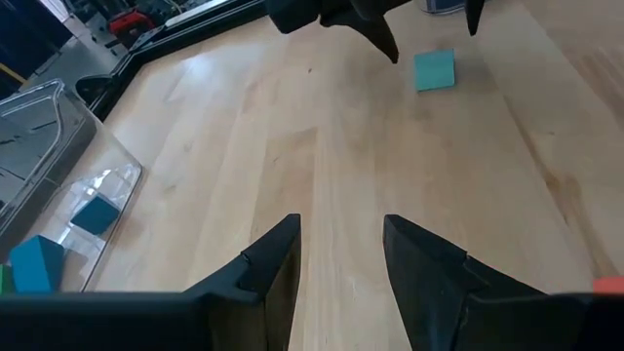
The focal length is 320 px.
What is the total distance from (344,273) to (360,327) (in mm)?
31

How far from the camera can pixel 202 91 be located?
40.6cm

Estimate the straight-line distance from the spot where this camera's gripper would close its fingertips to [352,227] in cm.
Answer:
9.3

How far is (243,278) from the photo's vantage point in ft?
0.206

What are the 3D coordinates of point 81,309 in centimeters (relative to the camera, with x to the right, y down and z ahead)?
(-2.6, 1.4, 3.5)

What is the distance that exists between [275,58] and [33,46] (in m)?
4.699

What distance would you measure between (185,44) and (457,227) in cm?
52.4

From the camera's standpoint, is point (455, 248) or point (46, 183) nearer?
point (455, 248)

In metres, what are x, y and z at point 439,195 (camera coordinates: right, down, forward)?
(0.076, 0.010, 0.191)

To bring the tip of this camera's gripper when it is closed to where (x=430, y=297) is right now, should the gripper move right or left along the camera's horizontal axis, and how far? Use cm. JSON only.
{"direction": "right", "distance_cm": 1.7}

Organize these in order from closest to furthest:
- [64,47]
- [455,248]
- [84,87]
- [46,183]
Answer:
[455,248]
[46,183]
[84,87]
[64,47]

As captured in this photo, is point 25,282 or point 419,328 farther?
point 25,282

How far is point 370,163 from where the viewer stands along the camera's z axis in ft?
0.748

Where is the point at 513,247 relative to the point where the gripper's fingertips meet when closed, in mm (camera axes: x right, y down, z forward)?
(90, 15, 49)

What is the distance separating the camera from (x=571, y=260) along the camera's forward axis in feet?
0.476

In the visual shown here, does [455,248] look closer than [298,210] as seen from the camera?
Yes

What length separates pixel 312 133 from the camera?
27.2 cm

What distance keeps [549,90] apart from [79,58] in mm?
4764

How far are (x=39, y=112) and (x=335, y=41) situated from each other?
1.023 ft

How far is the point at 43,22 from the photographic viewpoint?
3636 millimetres

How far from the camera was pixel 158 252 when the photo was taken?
0.256m

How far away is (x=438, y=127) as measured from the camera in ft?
0.737

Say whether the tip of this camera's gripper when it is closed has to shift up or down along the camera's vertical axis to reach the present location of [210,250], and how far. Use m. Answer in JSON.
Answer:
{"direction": "down", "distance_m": 0.034}

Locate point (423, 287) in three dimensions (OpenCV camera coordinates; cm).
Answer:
(2.7, 2.6, 7.7)

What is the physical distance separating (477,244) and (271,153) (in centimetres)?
17.5

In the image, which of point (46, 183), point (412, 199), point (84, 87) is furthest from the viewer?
point (84, 87)

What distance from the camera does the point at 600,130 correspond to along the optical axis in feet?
0.584
